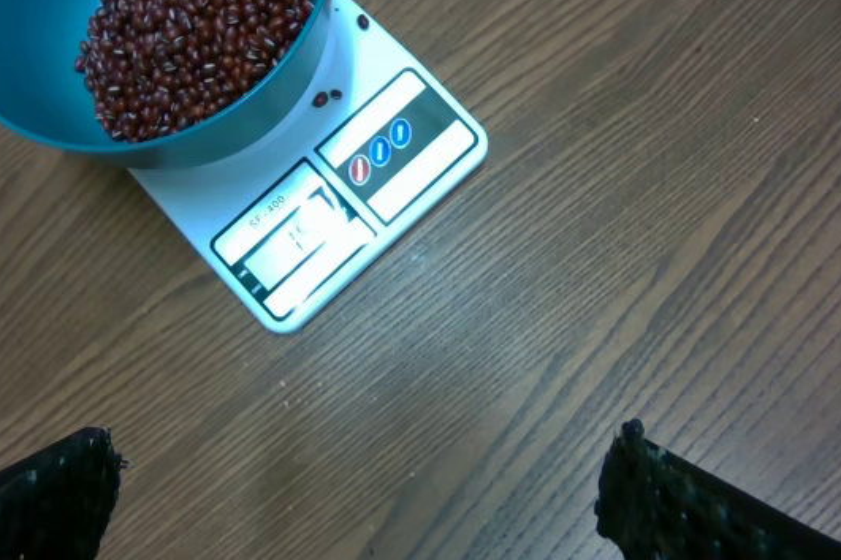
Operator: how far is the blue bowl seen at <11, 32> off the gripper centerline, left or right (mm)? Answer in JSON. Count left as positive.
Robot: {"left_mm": 163}
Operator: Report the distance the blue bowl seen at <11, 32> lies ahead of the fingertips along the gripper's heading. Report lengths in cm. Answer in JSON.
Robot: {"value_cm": 18.8}
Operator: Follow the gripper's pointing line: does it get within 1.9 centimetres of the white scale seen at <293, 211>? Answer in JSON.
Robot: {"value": false}
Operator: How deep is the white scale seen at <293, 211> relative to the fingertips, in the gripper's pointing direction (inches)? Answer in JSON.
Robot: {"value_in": 7.2}
